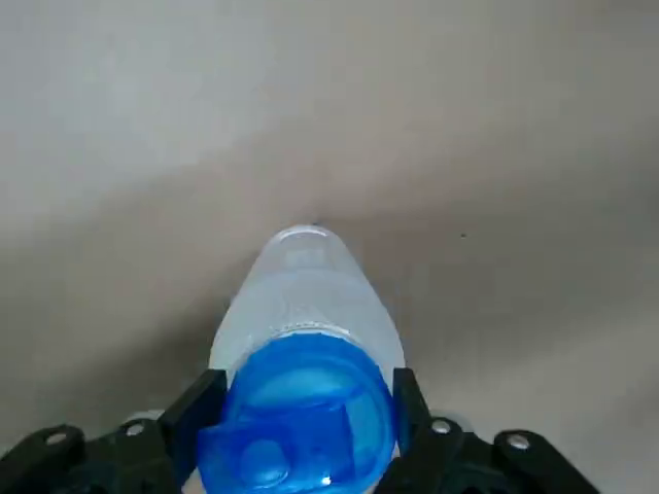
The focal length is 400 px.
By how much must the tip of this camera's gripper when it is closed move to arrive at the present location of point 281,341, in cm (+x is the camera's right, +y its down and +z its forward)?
(-1.0, -1.8, -1.1)

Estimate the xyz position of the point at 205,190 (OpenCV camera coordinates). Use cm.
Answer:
(-12.6, -6.2, 40.0)

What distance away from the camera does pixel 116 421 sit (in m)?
0.481

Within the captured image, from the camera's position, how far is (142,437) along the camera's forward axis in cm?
9.8

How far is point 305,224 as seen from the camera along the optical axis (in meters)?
0.413

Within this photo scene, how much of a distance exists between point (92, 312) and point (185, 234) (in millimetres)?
143

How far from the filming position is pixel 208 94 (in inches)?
14.67

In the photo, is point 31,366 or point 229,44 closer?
point 229,44

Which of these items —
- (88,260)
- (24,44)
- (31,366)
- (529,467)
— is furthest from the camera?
(31,366)

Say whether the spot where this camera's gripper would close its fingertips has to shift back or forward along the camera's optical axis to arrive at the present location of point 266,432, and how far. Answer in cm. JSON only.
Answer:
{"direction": "back", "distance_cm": 3.0}

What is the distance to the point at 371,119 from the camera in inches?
15.17

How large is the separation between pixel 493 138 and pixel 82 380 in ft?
1.726

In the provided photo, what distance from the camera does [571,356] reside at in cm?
47.6

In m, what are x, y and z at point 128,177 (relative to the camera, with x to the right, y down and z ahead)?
(-0.201, -0.075, 0.393)

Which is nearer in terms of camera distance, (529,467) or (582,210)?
(529,467)

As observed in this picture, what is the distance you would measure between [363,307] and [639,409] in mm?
524

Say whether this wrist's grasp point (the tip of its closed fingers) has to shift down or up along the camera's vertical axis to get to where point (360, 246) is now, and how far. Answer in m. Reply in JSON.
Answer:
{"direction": "up", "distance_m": 0.057}

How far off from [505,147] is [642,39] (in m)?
0.152

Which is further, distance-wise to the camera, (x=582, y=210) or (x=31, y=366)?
(x=31, y=366)

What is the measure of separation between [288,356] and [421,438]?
5.6 cm

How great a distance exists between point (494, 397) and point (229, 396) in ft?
1.456

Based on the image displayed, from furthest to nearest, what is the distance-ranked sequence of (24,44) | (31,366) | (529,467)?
(31,366), (24,44), (529,467)

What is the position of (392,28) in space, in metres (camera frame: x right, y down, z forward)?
(0.056, -0.205, 0.361)

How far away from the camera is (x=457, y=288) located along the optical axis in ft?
1.457

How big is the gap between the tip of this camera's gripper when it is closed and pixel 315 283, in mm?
50

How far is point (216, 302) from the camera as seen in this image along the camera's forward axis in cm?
43.8

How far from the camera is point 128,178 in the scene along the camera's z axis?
393 millimetres
